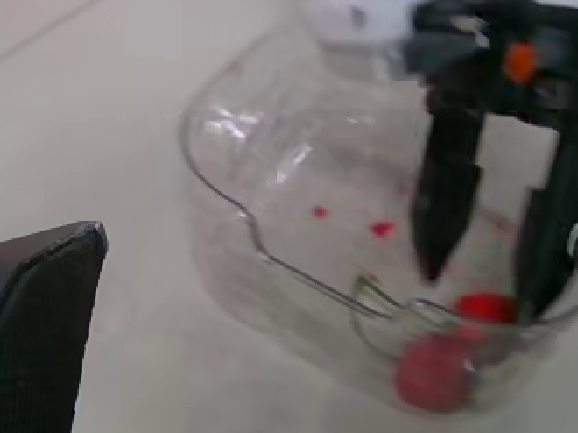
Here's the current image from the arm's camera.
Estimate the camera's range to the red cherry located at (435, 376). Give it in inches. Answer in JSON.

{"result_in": 9.3}

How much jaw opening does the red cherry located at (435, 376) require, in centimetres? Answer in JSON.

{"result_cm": 2.5}

